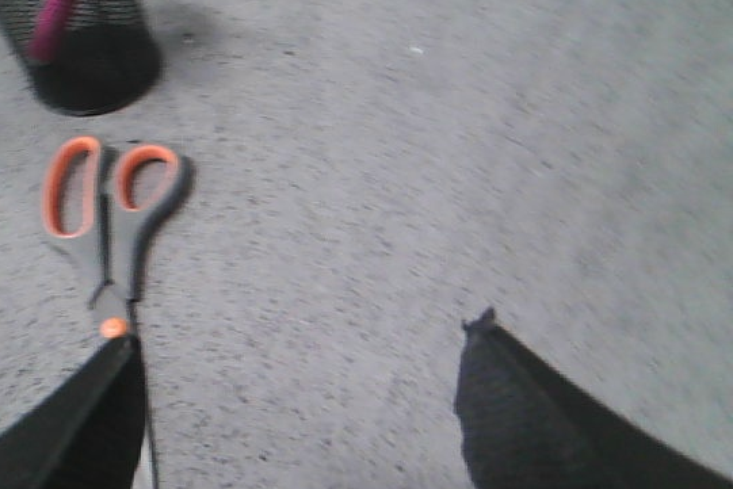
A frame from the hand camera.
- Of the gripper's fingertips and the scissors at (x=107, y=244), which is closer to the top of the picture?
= the scissors at (x=107, y=244)
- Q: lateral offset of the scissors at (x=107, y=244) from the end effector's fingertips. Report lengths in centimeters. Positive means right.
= -9.6
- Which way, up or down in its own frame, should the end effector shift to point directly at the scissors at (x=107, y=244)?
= down
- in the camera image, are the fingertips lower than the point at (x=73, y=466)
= no
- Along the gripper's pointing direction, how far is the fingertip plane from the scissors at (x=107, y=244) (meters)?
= 0.206
